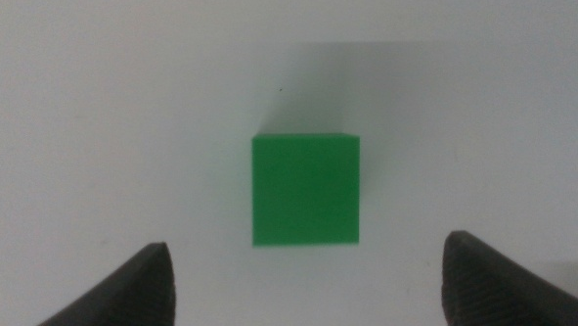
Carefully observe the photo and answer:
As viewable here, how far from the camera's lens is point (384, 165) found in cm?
24.0

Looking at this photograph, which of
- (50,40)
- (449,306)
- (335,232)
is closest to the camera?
(449,306)

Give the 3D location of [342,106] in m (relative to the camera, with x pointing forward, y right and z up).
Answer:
(0.237, 0.029, 0.031)

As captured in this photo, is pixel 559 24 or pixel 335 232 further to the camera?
pixel 559 24

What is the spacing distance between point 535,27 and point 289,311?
20.5 cm

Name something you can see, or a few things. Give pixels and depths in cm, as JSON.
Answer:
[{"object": "green cube", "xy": [305, 190], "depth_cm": 19.2}]

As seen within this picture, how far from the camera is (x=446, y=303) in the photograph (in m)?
0.117

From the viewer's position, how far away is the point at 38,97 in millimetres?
232

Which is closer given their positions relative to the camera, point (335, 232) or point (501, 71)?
point (335, 232)

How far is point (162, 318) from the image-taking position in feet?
0.359

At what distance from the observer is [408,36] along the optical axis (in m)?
0.236

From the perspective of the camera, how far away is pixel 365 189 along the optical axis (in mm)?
241

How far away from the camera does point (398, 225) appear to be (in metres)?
0.243

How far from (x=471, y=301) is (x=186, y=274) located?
0.569 ft

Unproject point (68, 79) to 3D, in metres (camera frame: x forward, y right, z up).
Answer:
(0.232, -0.113, 0.043)

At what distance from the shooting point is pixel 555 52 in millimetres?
239

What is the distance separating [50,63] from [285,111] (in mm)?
122

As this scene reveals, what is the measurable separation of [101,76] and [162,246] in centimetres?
15.0
